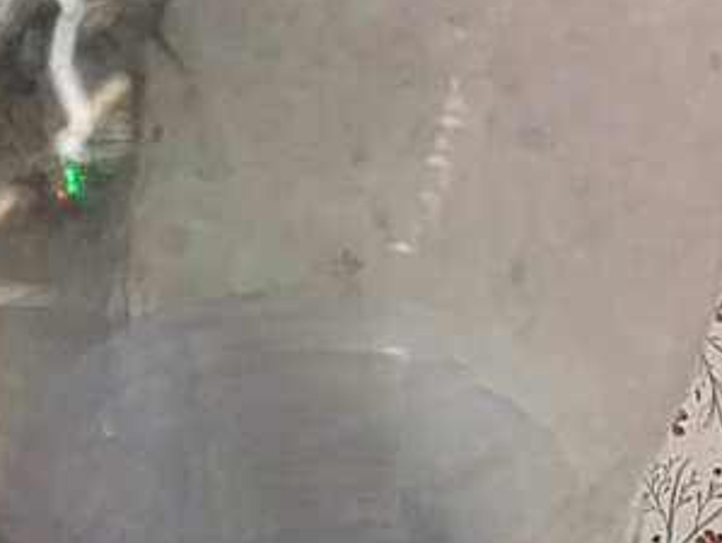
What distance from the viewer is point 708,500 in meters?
0.311

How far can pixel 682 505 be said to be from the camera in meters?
0.314

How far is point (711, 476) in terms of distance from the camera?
317 mm

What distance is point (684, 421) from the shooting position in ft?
1.100
